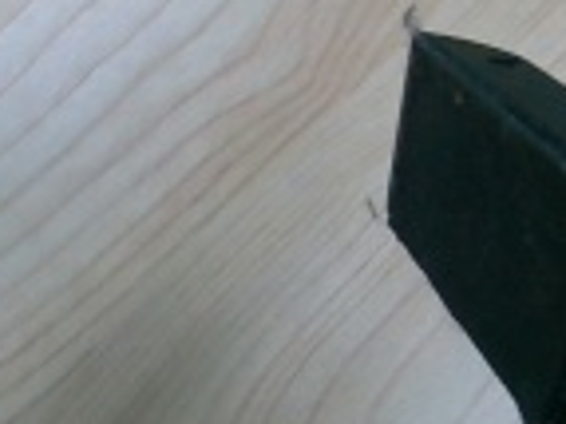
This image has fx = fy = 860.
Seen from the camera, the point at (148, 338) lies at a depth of 6 in.
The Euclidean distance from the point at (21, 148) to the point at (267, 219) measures 2 in.
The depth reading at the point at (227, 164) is 6 in.
